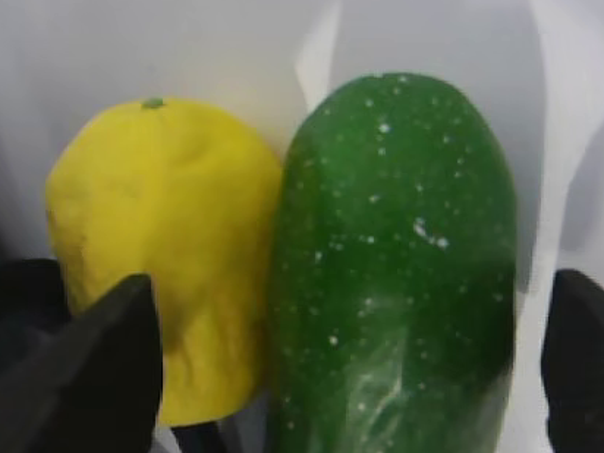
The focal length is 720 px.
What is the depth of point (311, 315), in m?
0.116
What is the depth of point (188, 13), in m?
0.155
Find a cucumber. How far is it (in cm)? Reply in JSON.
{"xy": [395, 248], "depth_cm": 10.6}
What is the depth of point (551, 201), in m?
0.129
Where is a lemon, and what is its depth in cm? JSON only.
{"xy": [163, 191], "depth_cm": 12.8}
